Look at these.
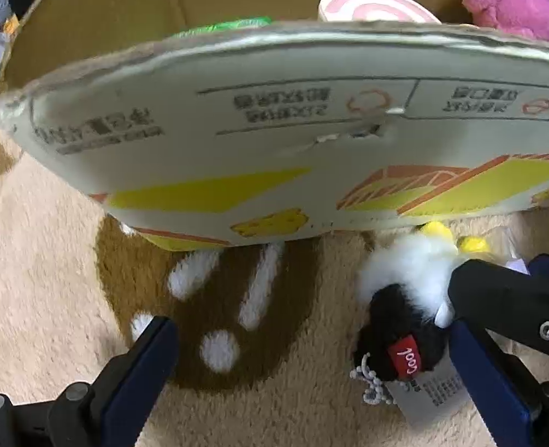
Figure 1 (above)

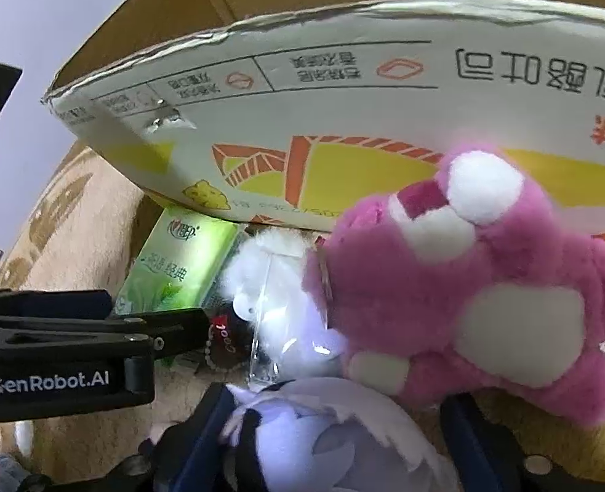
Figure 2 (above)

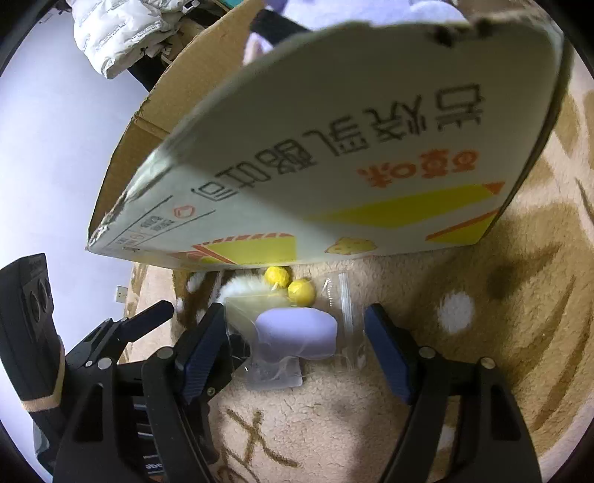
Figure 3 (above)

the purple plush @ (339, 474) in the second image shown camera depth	7 cm
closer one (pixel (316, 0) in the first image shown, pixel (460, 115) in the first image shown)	pixel (460, 115) in the first image shown
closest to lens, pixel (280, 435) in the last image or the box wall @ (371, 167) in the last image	the box wall @ (371, 167) in the last image
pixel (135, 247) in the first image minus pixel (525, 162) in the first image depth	7 cm
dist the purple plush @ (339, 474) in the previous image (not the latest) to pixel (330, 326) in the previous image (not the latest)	4 cm
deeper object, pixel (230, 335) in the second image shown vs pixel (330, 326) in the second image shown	pixel (230, 335) in the second image shown
